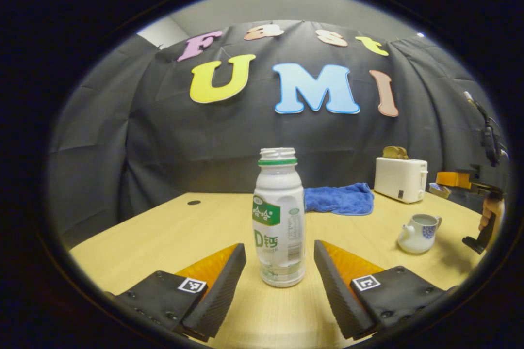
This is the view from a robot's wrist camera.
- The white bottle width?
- That'd be about 5.4 cm.
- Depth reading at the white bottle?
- I'd estimate 14.4 cm.
